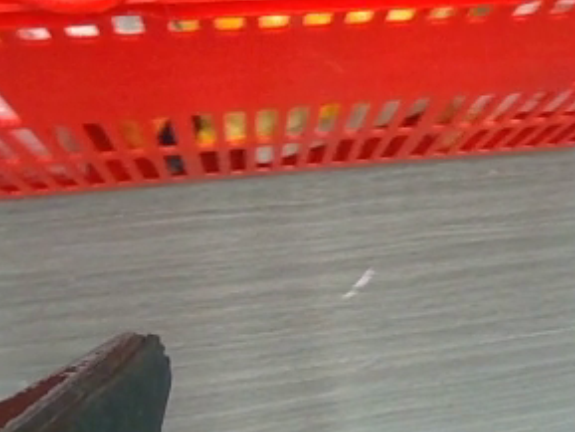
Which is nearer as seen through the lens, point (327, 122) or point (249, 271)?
point (327, 122)

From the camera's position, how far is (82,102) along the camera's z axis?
1.095 feet

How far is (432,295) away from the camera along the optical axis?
0.450 metres

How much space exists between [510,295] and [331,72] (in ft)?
0.650

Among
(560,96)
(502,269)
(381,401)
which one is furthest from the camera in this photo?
(502,269)

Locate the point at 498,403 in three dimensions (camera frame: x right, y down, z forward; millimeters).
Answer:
(120, 107, 430)

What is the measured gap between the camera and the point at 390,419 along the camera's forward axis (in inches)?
16.74

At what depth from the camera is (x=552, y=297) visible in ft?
1.487

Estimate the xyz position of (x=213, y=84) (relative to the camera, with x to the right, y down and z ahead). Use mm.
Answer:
(-29, -53, 330)

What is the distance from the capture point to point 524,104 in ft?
1.293

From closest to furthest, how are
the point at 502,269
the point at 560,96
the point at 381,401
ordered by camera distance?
the point at 560,96, the point at 381,401, the point at 502,269

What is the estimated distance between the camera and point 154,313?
440mm

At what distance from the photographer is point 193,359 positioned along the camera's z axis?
43.2 cm

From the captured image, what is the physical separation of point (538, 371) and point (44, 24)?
324mm

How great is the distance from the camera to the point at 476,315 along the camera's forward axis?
0.447 meters

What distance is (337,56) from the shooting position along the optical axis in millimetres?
315

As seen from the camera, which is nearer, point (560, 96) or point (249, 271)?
point (560, 96)

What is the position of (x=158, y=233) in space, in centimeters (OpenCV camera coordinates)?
(-7.1, 1.1, 45.5)

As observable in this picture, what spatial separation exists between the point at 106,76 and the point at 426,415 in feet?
0.811

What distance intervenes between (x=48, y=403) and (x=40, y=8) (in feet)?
0.495

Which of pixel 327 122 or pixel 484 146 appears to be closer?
pixel 327 122

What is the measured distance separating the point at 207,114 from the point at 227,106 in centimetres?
1.4

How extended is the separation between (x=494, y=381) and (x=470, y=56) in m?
0.199
